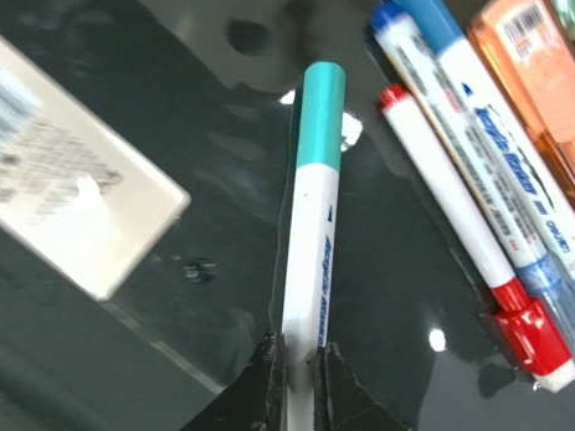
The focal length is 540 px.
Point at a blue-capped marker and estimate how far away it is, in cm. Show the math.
Position in the image: (535, 191)
Edge pixels: (487, 147), (522, 125)
Size in pixels = sqrt((522 - 487)^2 + (147 - 125)^2) = 41 px
Physical size ≈ 1.3 cm
Distance from the camera = focal length * physical size / size in pixels = 540 * 1.3 / 41 = 17.1 cm
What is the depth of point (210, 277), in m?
0.170
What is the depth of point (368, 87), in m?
0.173
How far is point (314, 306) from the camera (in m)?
0.133
